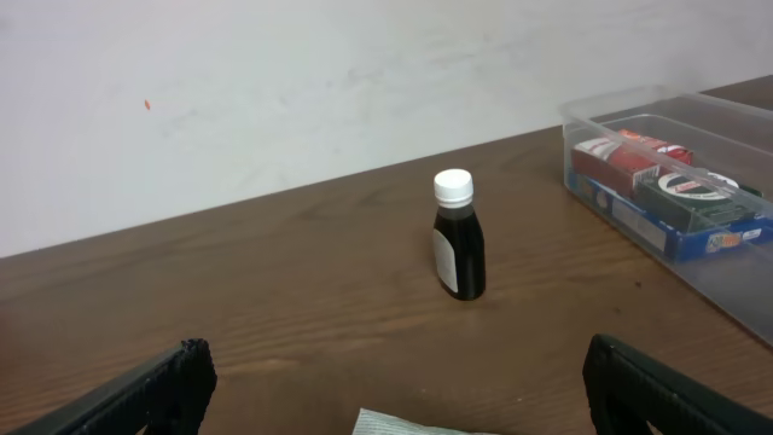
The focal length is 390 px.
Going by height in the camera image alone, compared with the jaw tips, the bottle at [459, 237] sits higher.
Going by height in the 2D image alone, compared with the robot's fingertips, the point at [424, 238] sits higher.
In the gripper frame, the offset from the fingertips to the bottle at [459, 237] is 2.2 inches right, 3.1 inches down and 8.0 inches forward.
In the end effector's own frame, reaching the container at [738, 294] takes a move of 9.7 inches right, 3.8 inches down and 6.0 inches forward.
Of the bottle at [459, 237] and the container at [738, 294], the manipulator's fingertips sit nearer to the bottle.
